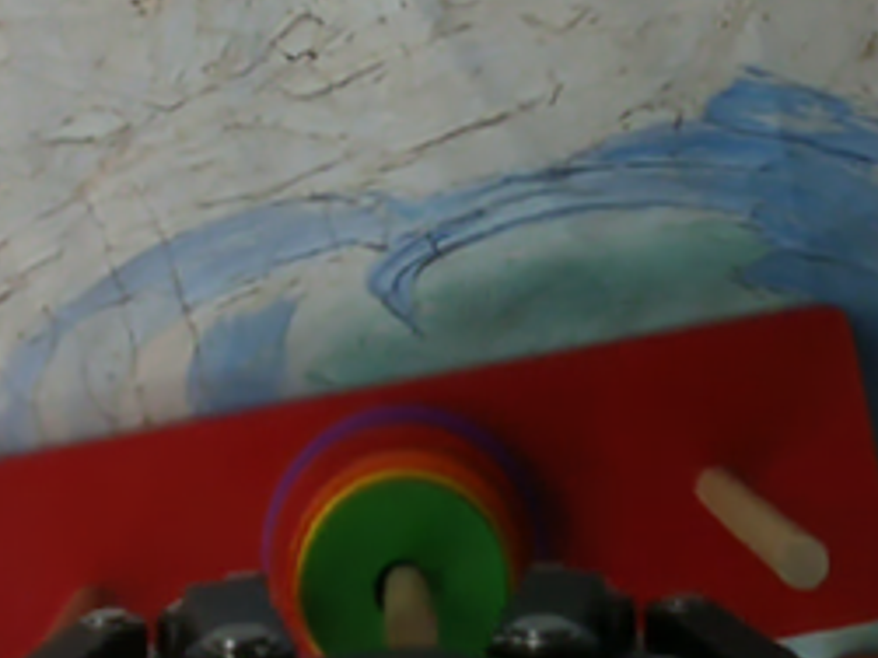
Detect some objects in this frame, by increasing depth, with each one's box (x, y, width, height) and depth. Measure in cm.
green ring: [297, 476, 217, 178]; 26.0 cm
orange ring: [273, 448, 259, 210]; 27.2 cm

